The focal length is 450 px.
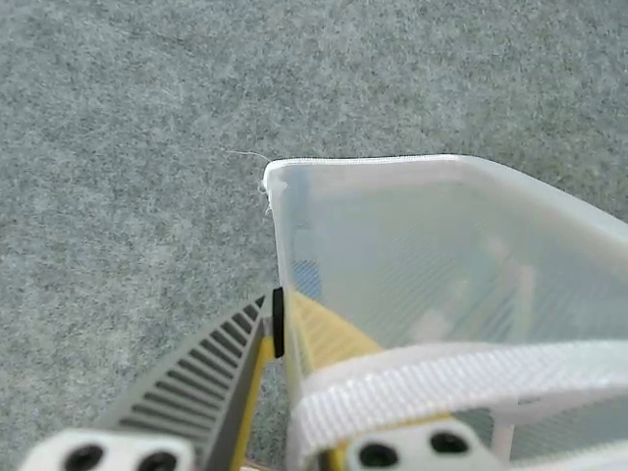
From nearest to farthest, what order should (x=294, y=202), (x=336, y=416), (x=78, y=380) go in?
(x=336, y=416)
(x=294, y=202)
(x=78, y=380)

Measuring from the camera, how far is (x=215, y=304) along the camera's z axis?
25.9 cm

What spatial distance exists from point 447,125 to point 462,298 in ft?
0.398

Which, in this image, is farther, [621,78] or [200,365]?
[621,78]

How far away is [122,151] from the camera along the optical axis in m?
0.250

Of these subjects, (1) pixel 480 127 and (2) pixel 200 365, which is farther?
(1) pixel 480 127

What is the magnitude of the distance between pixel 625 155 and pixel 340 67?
0.197m

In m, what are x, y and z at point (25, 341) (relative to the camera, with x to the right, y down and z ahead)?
(-0.153, 0.062, 0.246)

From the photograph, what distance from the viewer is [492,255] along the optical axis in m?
0.203

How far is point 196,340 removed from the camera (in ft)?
0.269

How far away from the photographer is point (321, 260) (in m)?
0.208

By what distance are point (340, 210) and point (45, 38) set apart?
0.186 m

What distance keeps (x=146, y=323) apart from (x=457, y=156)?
0.208 metres

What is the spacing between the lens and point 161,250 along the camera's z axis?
0.254 metres

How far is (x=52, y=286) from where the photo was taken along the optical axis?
0.247 metres

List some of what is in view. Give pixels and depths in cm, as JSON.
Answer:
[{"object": "translucent white zip pouch", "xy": [412, 254], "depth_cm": 21.1}]

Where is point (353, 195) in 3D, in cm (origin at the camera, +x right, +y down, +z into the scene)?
(2.4, -1.6, 21.3)

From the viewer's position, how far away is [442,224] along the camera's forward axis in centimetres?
21.4
